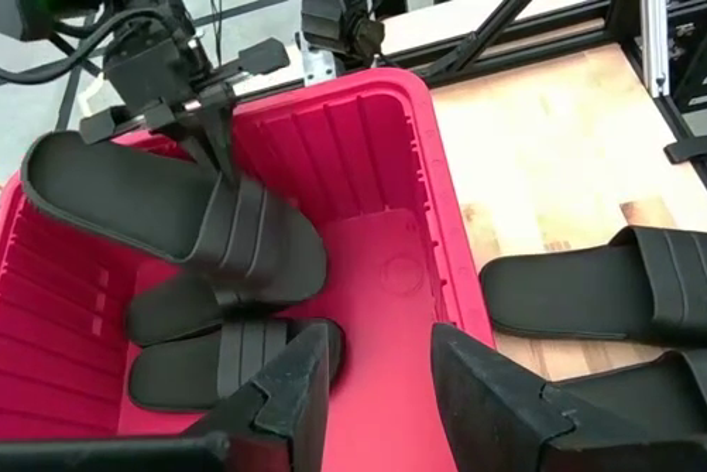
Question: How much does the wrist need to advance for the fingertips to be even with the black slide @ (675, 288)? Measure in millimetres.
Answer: 284 millimeters

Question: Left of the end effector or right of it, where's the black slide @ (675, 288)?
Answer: Right

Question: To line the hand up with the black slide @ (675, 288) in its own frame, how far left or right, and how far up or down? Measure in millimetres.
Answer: Right 297 millimeters and down 110 millimeters

